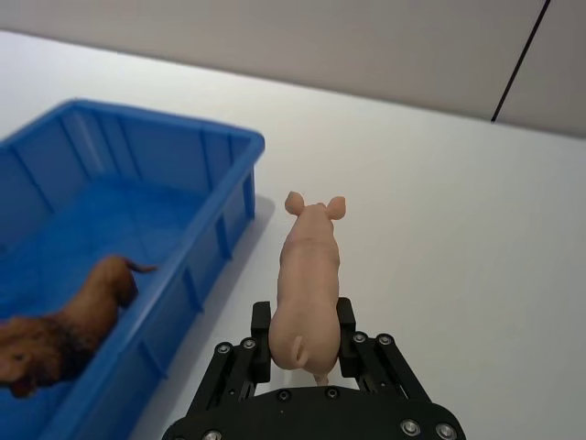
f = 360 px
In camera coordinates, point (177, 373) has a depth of 8 inches.
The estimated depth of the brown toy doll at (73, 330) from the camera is 7 inches.
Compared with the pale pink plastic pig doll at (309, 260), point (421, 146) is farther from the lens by 9 inches.
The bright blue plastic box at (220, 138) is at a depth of 11 inches.
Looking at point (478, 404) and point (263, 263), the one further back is point (263, 263).
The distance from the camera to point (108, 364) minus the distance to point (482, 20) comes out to -9 inches.
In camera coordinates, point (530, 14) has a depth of 14 inches.
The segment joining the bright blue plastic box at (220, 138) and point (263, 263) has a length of 4 inches.
